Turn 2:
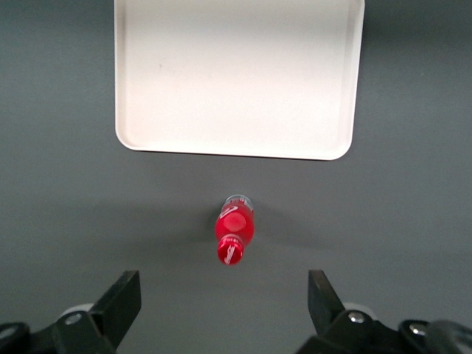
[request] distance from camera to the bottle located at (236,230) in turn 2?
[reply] 333mm.
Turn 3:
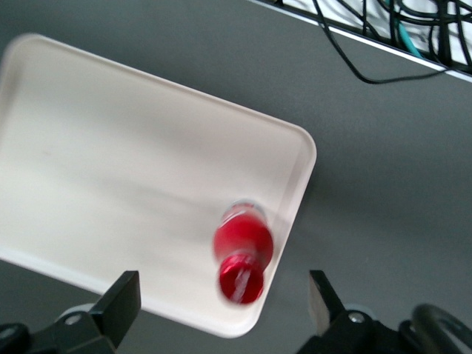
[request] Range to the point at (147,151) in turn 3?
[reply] 342mm.
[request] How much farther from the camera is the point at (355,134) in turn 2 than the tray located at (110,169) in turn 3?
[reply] 98mm.
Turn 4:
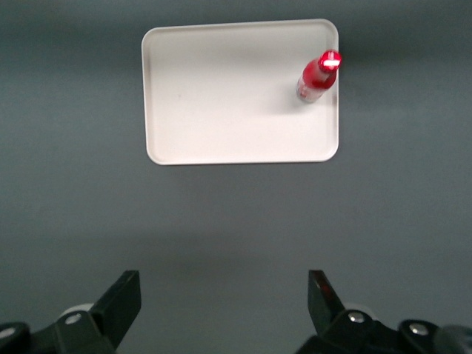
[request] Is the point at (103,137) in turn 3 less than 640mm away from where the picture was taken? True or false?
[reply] True.
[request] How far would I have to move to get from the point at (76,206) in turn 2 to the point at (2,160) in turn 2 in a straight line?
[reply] 141mm.
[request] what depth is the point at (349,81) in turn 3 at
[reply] 332mm.
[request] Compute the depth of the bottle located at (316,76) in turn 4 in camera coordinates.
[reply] 410mm.
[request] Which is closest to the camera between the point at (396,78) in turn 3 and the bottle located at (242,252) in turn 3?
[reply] The bottle located at (242,252) in turn 3.
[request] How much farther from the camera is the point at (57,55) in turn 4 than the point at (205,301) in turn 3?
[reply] 217mm.
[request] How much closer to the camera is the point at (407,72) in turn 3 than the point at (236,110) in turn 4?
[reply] 228mm.
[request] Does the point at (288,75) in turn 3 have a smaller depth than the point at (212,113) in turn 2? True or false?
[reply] True.
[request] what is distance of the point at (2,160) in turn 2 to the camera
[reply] 469mm.
